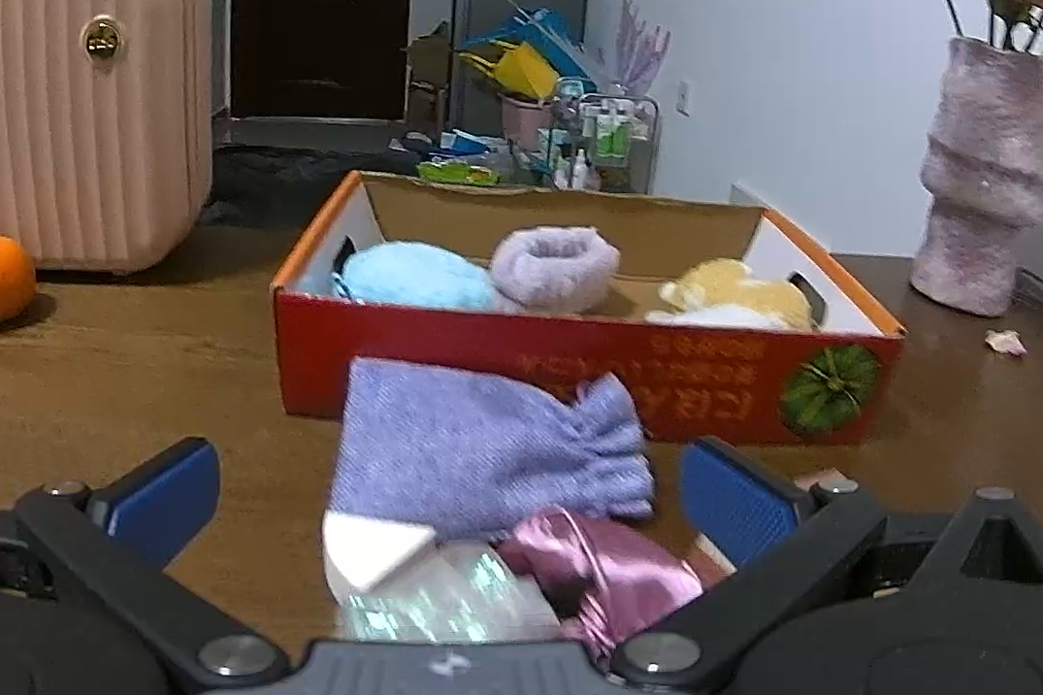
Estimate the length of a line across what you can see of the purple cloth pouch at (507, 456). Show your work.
Actual span ≈ 13.4 cm
Opposite edges: (339, 444), (648, 466)
Span in pixels = √((648 − 339)² + (466 − 444)²) = 310 px
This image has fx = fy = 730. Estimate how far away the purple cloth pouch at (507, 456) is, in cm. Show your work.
Depth = focal length × actual span / span in pixels = 730 × 13.4 / 310 = 31.6 cm
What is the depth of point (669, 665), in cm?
5.9
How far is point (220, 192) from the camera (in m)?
1.308
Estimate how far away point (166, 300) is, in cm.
48.0
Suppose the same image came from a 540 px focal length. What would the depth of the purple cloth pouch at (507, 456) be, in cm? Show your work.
Depth = focal length × actual span / span in pixels = 540 × 13.4 / 310 = 23.3 cm
